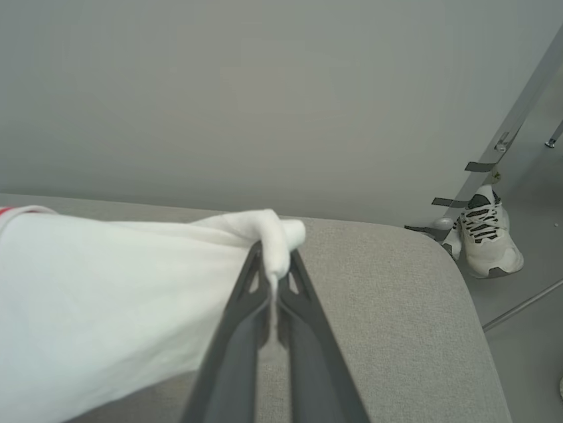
Q: ok so the spot at (359, 56) and the spot at (398, 412), which one is further away from the camera in this shot
Reply in plain English.
A: The spot at (359, 56) is further.
Q: Answer this for the image: the spot at (267, 178) closer to the camera than the spot at (507, 30)? Write 1 for yes and 0 for no.
A: 0
Q: From the camera, how far is the spot at (544, 362)? Reply in plain English.
A: I'd say 75.4 centimetres.
Q: How much is the distance from the spot at (544, 362) to the spot at (507, 30)? Reply in plain English.
A: Best guess: 74.2 centimetres.
Q: For this image, determine the depth of the spot at (540, 412). Reply in plain English.
A: Roughly 68.4 centimetres from the viewpoint.
Q: I'd like the distance from the camera to the spot at (268, 32). Reply in plain English.
A: I'd estimate 45.9 centimetres.
